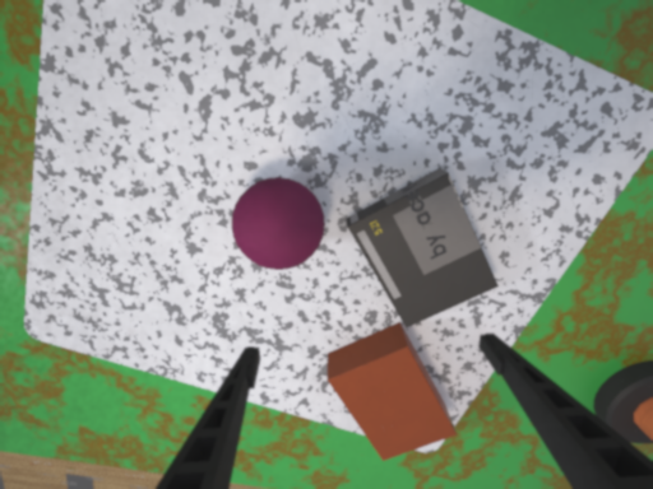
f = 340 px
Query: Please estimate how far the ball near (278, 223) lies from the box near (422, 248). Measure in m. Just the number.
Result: 0.117
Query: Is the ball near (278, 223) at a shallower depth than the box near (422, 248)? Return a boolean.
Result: true
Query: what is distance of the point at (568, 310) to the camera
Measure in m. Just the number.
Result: 0.309
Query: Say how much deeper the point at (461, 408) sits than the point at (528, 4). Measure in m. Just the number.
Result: 0.129
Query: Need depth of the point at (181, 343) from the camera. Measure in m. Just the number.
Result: 0.328
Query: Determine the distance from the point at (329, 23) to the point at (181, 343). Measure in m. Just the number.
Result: 0.299
